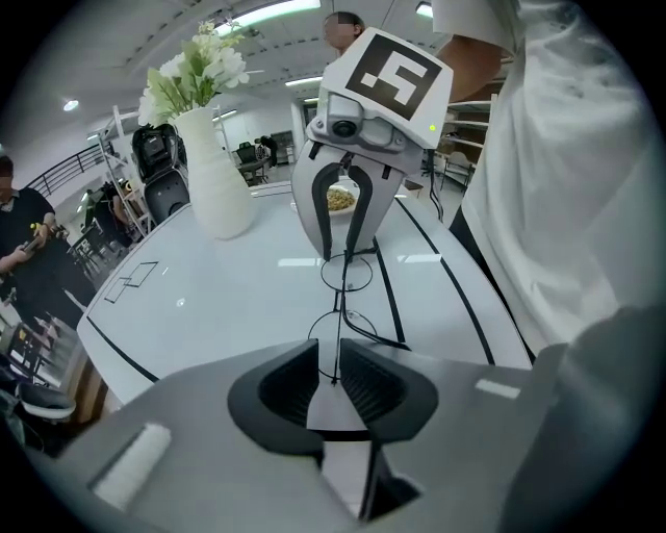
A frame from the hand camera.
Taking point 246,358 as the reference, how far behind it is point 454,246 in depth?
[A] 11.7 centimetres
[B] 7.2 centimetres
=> A
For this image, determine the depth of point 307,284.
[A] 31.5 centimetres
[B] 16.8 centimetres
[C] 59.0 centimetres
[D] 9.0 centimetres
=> B
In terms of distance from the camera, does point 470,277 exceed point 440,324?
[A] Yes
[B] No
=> A
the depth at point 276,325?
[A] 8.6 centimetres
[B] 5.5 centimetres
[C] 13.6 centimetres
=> C
